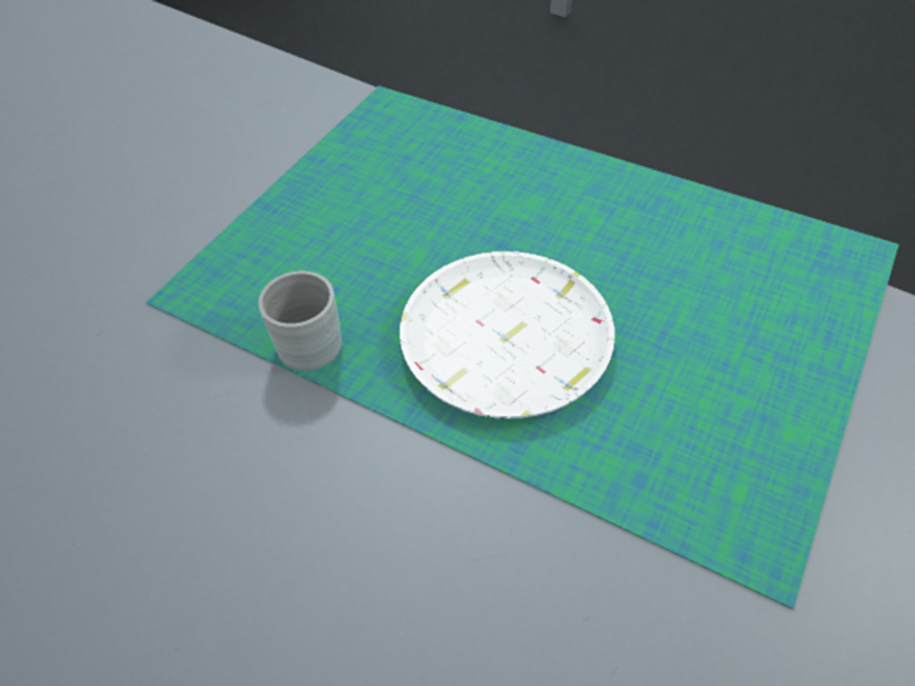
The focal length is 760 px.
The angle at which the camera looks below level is 51 deg.
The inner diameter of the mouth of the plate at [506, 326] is 0.143 m.
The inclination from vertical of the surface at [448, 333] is 90 deg.
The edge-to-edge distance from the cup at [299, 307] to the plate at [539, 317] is 0.043 m.
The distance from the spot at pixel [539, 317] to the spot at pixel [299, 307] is 0.174 m.
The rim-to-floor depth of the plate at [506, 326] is 0.010 m.
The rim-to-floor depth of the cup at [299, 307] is 0.045 m.
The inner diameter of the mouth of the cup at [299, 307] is 0.045 m.
